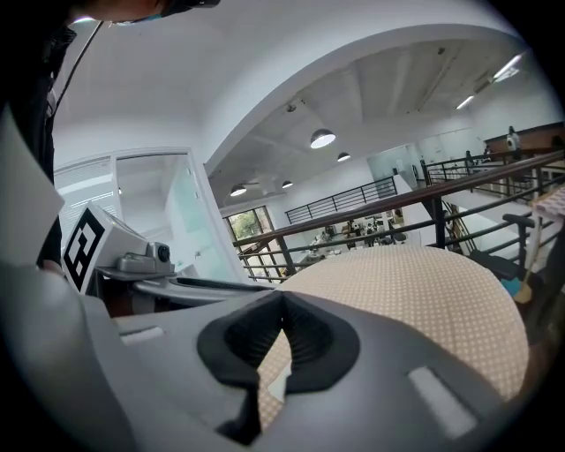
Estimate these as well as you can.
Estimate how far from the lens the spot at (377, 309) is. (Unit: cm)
35.0 centimetres
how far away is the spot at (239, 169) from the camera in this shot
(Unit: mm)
5112 millimetres
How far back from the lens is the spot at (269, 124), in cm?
342.0 centimetres
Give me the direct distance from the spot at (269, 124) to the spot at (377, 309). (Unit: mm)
4549 millimetres
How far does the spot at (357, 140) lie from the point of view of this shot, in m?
5.393 metres
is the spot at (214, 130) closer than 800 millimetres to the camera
no
